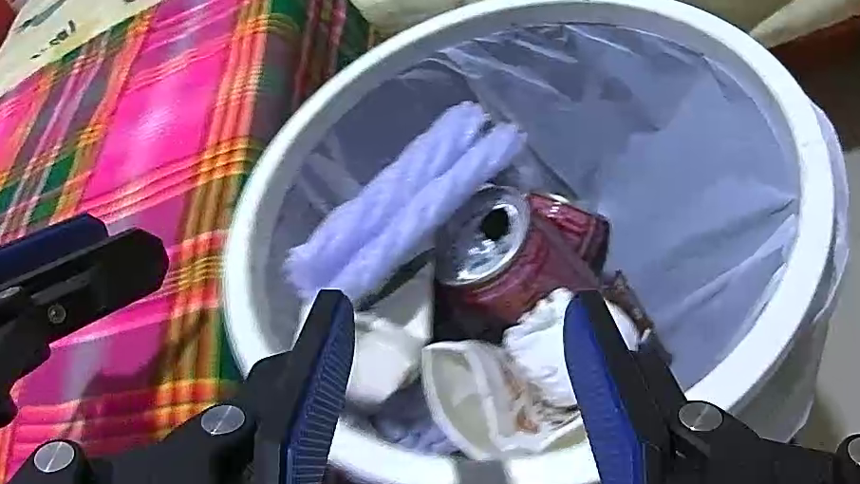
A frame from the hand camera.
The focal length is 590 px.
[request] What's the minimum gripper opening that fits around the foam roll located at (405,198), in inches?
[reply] 1.3 in
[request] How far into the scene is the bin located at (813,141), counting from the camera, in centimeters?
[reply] 18.0 cm
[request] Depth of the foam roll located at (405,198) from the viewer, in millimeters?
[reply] 228 mm
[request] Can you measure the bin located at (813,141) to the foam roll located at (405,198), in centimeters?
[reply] 15.6 cm
